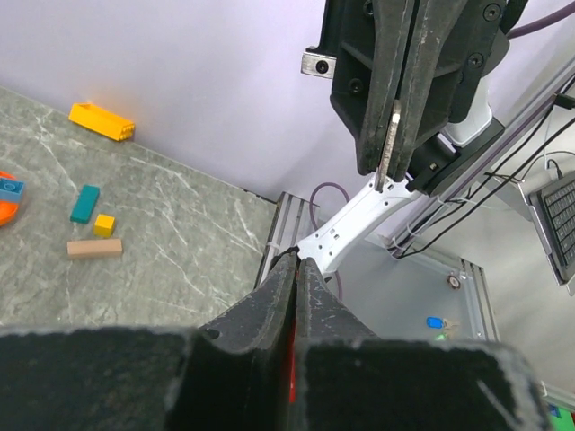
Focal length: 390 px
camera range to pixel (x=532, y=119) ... 25.2 inches.
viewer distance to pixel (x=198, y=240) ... 28.6 inches.
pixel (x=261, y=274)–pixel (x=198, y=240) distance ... 5.2 inches.
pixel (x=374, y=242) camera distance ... 36.0 inches.
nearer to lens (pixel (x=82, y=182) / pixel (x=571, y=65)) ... Pixel (x=571, y=65).
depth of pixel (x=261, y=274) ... 28.7 inches.
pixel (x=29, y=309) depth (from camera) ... 21.6 inches.
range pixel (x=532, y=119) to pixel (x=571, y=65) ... 3.8 inches.
